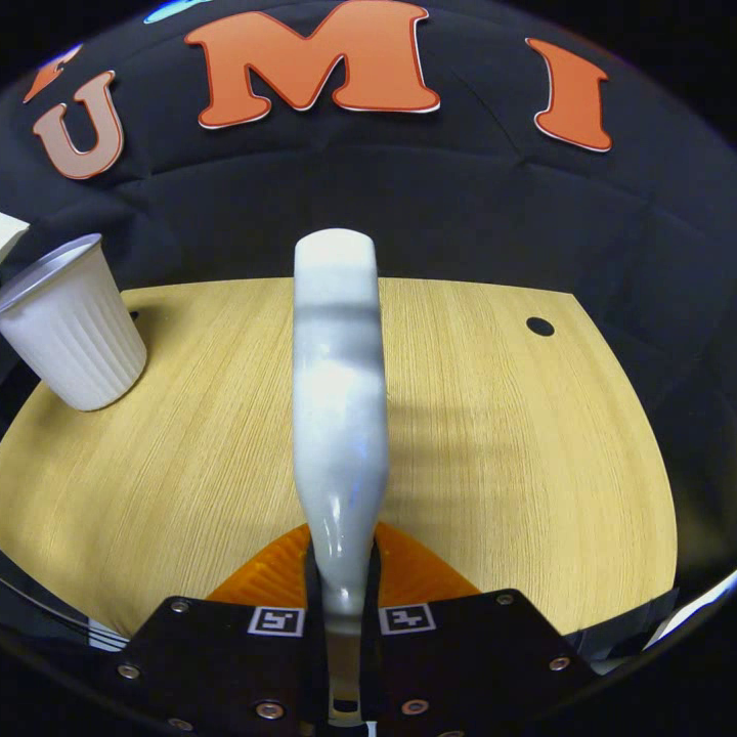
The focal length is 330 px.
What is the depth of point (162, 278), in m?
0.607
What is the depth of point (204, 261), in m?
0.567
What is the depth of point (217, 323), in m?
0.489
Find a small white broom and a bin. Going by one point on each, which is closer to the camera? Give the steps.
Small white broom: at (339, 389), depth: about 11.7 cm
Bin: at (68, 322), depth: about 27.5 cm
Depths: 11.7 < 27.5
Closer: small white broom
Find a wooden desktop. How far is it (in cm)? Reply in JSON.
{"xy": [492, 461], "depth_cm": 28.8}
